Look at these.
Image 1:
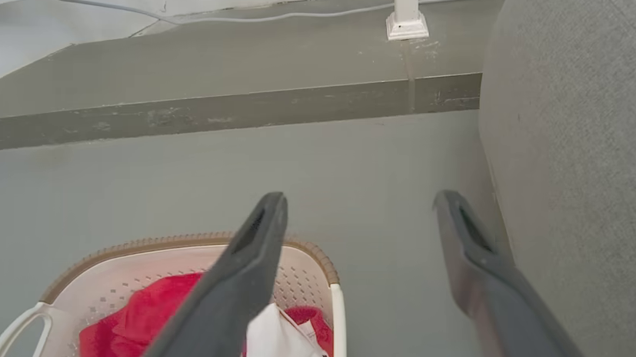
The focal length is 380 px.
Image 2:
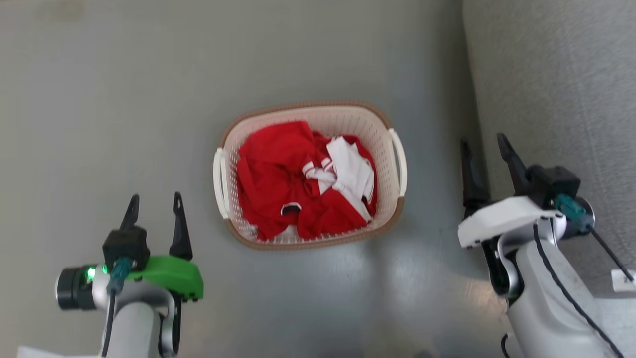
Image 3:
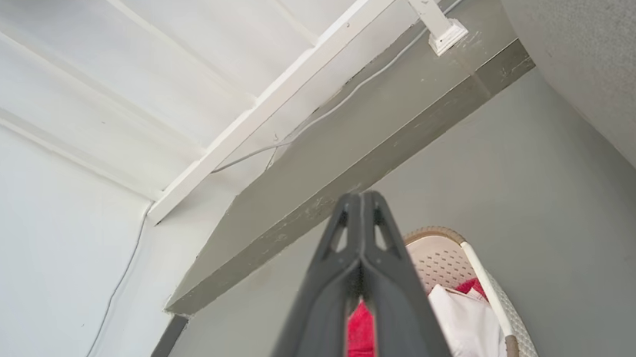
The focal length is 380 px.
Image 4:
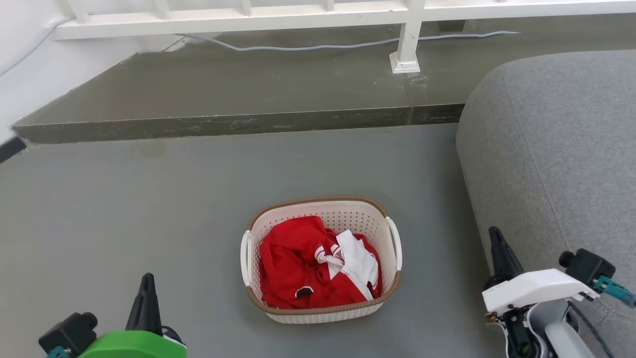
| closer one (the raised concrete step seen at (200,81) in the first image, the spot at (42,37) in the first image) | The raised concrete step seen at (200,81) in the first image. |
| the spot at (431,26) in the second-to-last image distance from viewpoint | 741mm. |
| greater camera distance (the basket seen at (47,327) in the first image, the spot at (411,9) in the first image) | The spot at (411,9) in the first image. |
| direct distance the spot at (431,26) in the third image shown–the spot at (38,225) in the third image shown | 1001mm. |
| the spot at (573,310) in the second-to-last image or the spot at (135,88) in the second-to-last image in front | The spot at (573,310) in the second-to-last image. |
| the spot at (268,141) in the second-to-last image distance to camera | 1151mm. |
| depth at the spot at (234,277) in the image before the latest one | 1023mm. |
